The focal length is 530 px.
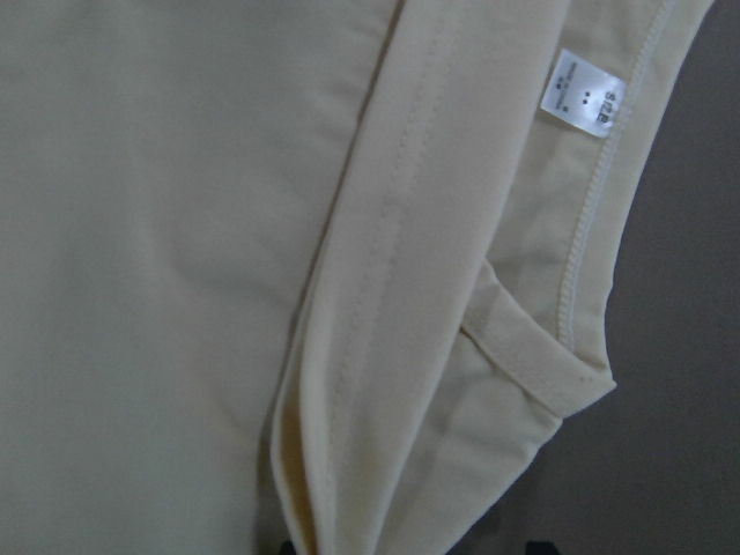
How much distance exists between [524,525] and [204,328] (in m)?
0.118

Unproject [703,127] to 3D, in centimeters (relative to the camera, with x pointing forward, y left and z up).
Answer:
(18.4, -11.4, 5.1)

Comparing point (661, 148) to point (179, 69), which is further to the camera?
point (661, 148)

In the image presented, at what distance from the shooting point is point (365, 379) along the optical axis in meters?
0.154

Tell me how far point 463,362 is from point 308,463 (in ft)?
0.182

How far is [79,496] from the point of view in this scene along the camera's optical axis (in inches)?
5.66

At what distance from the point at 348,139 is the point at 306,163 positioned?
1.4cm

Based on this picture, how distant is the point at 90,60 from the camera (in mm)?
141

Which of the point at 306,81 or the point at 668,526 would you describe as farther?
the point at 668,526

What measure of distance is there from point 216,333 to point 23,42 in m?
0.090

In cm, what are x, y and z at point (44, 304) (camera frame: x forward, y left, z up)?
(14.1, 8.7, -0.8)

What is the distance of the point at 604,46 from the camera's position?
177 millimetres

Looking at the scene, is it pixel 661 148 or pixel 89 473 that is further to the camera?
pixel 661 148

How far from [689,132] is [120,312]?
19.1 cm

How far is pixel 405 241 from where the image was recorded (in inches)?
6.17

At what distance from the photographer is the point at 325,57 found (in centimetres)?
15.7

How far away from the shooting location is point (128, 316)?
0.145 meters

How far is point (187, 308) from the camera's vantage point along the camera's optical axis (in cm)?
14.8

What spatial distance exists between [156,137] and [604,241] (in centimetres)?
14.0

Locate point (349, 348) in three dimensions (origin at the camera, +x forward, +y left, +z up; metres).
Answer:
(0.154, 0.006, -0.021)

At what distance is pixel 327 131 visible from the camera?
0.157 m
